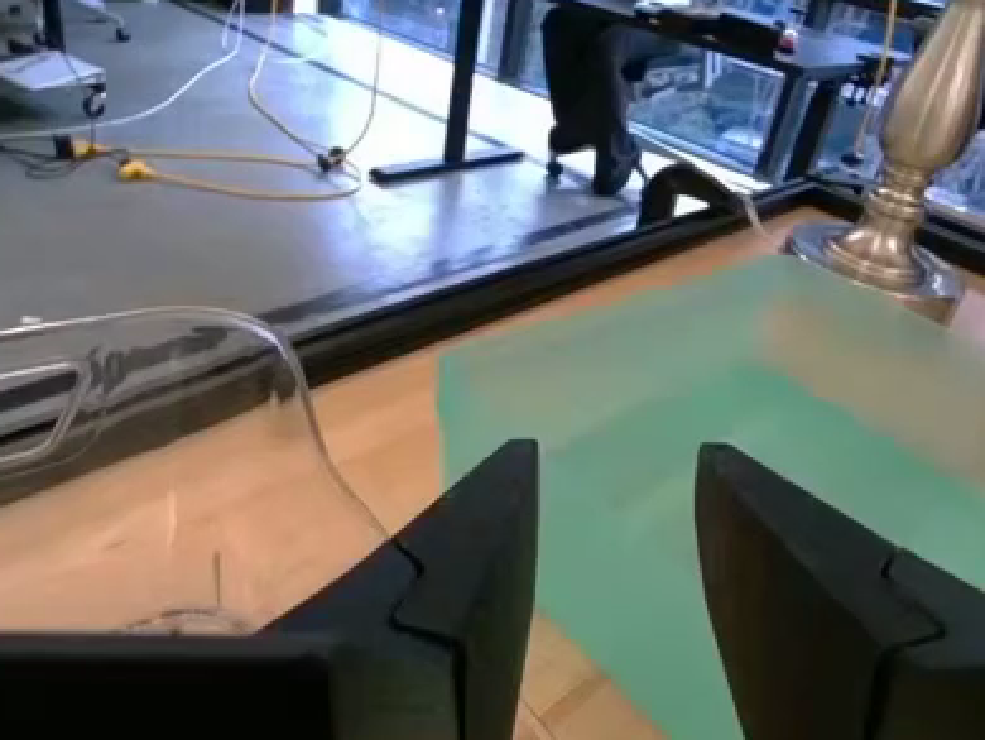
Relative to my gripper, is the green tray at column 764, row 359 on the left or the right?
right

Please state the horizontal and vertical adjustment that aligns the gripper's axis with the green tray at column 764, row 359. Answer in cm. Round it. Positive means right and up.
[12, -13]

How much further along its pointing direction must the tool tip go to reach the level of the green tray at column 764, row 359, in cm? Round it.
36

